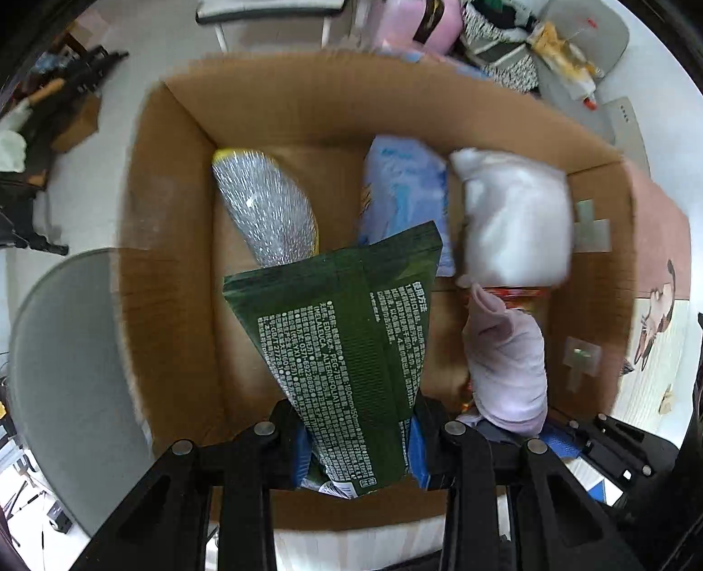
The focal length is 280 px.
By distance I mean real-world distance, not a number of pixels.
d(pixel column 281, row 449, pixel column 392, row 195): 15.6 cm
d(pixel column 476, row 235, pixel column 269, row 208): 14.4 cm
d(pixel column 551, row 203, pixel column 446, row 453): 19.5 cm
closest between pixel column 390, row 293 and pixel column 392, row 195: pixel column 390, row 293
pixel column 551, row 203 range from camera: 16.5 cm
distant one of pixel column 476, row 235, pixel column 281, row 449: pixel column 476, row 235
